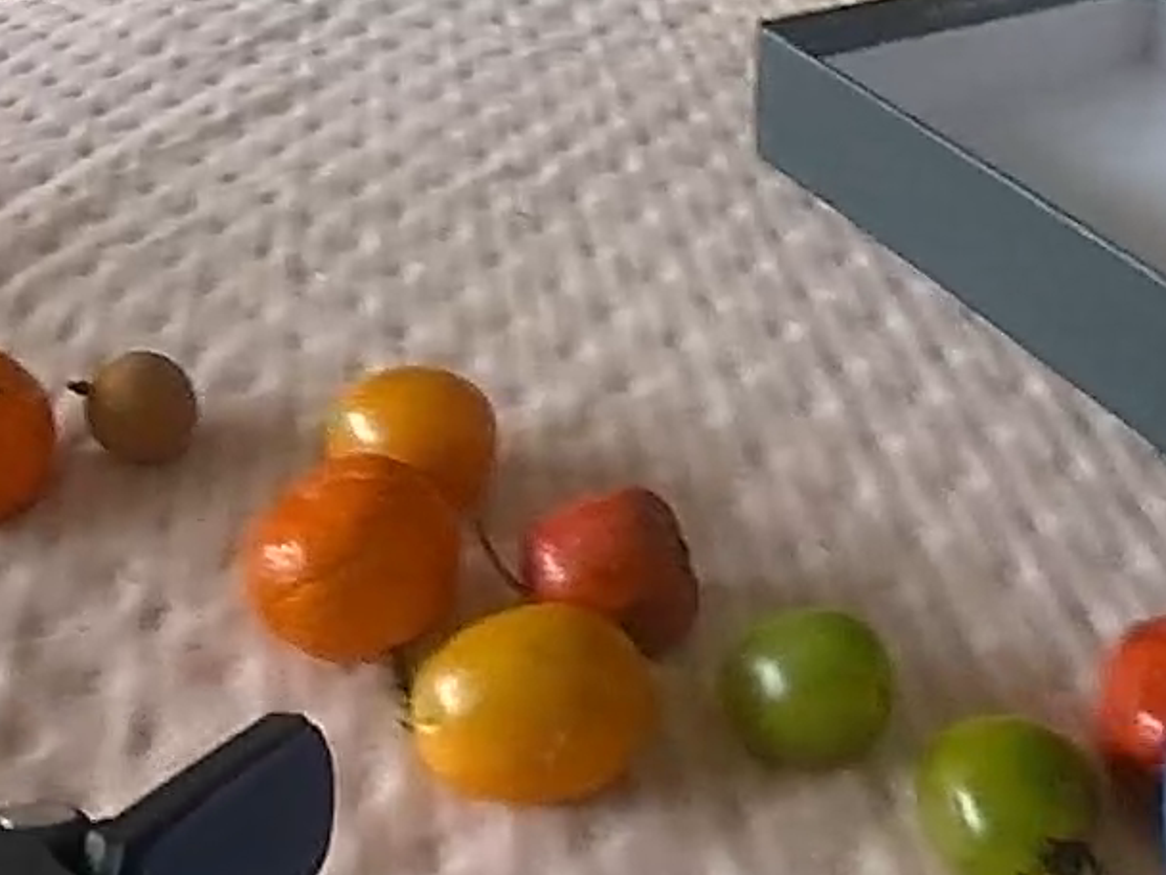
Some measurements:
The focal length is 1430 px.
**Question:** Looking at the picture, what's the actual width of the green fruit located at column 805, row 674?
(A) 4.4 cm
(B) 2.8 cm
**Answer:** B

